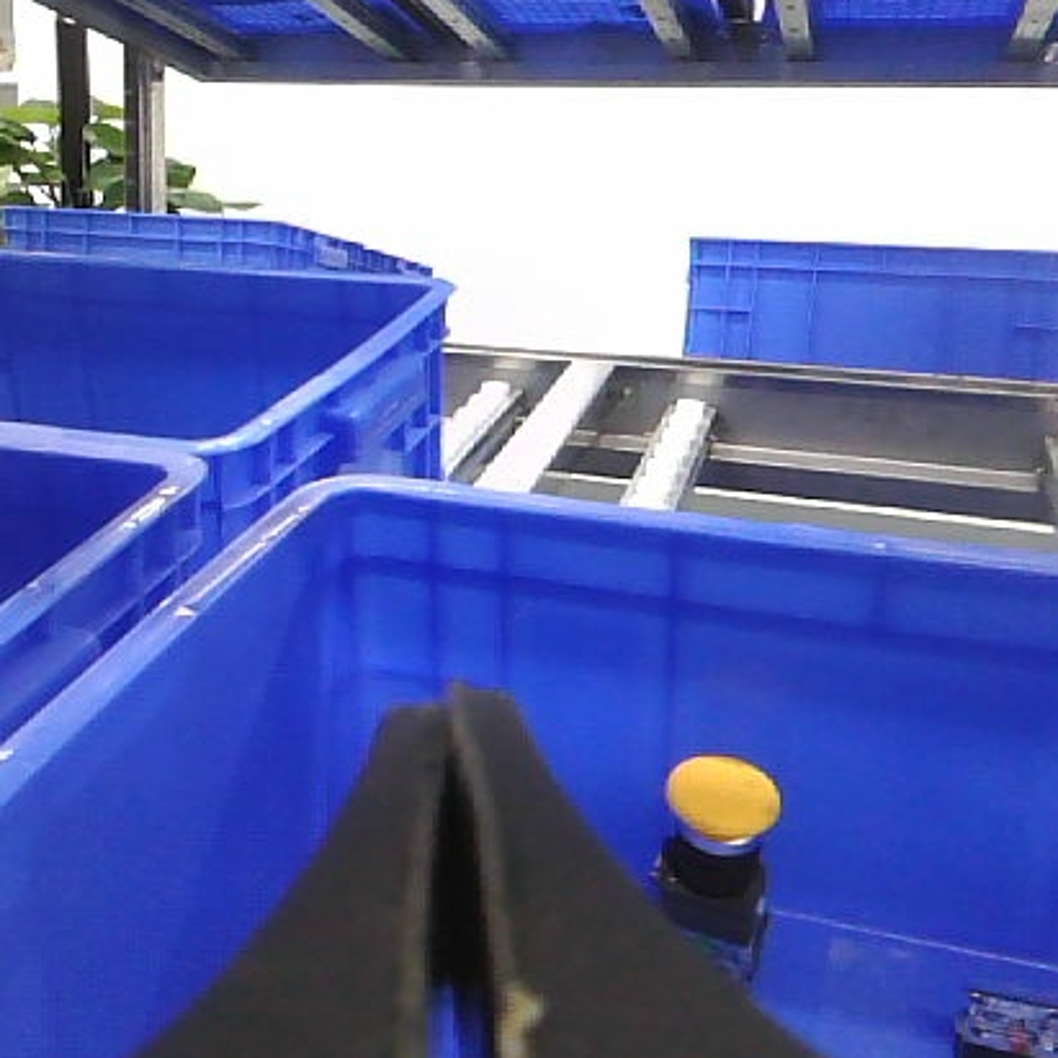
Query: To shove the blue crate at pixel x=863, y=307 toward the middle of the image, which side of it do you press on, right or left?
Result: Right.
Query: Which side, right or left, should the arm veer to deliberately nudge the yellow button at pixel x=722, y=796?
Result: Right.
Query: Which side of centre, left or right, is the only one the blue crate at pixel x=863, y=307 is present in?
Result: Right.
